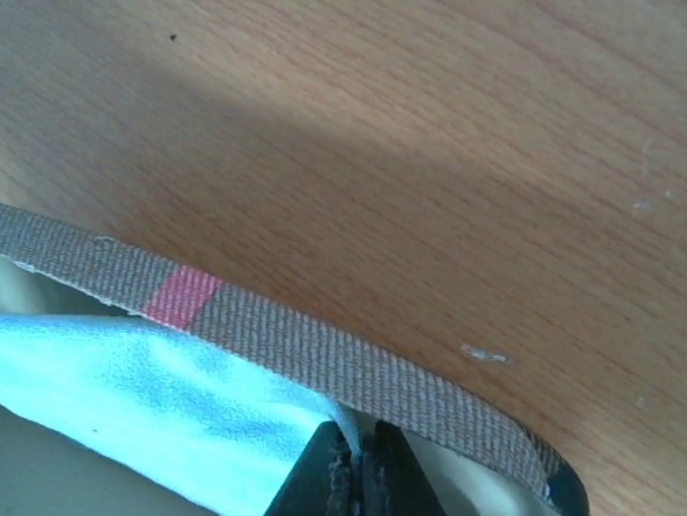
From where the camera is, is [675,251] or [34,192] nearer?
[675,251]

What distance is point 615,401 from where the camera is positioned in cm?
11.0

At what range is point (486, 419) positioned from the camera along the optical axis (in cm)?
7.5

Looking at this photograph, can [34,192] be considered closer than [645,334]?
No

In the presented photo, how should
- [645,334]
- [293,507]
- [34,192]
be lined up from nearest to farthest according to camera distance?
[293,507] < [645,334] < [34,192]

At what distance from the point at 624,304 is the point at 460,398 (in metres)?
0.053

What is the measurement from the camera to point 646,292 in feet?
0.352

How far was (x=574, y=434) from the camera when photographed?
113 mm

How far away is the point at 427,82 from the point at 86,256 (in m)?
0.080

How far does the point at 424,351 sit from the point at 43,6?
14.7cm

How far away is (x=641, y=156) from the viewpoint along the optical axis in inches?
4.20

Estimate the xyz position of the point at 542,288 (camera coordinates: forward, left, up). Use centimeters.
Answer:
(11.4, -4.3, -0.6)

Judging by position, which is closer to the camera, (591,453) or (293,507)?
(293,507)

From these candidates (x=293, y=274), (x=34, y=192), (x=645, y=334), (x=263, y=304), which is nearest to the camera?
(x=263, y=304)

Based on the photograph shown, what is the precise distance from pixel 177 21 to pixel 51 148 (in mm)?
54

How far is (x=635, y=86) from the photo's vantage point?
0.350 ft

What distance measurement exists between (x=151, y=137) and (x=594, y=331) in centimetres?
12.0

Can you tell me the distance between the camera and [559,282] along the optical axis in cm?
11.3

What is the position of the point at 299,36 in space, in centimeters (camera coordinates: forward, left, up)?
(13.1, 1.1, 5.4)

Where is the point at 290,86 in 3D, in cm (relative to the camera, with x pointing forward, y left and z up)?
(13.2, 1.3, 4.2)

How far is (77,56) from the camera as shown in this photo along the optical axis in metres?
0.153

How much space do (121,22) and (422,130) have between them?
9.1 centimetres

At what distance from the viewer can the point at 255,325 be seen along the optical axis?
8.4 cm
